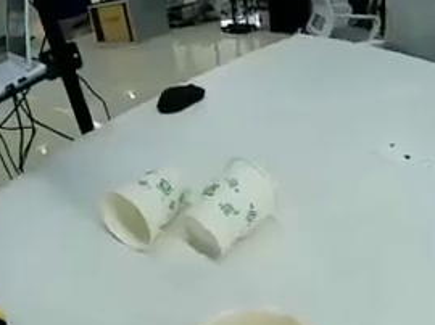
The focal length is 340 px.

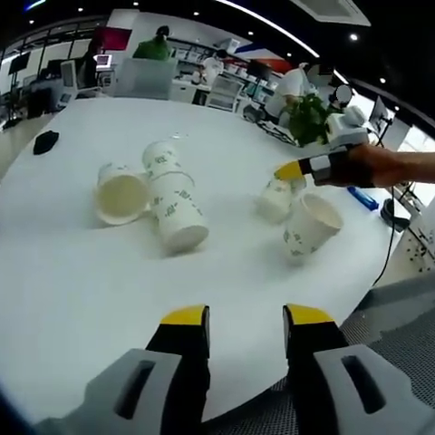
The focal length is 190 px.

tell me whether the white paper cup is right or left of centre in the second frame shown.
right
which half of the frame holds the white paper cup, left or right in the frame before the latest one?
left
